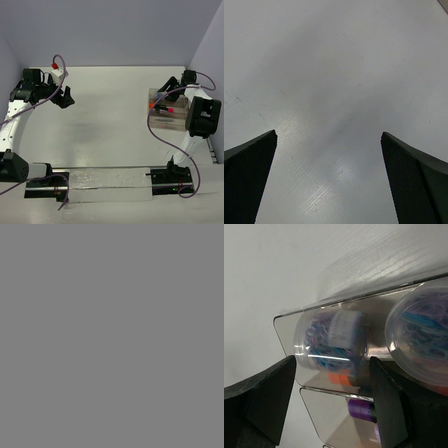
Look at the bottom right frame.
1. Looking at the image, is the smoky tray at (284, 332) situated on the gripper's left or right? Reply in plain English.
To bring the tool in line with the smoky tray at (284, 332), nudge it left.
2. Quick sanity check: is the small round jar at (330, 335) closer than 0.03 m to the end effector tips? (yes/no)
yes
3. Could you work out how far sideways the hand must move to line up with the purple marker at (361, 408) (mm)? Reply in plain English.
The sideways correction needed to align the end effector with the purple marker at (361, 408) is 32 mm right.
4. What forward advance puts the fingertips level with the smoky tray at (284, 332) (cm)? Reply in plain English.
Projected onto the approach axis, the distance from the fingertips to the smoky tray at (284, 332) comes to 10.8 cm.
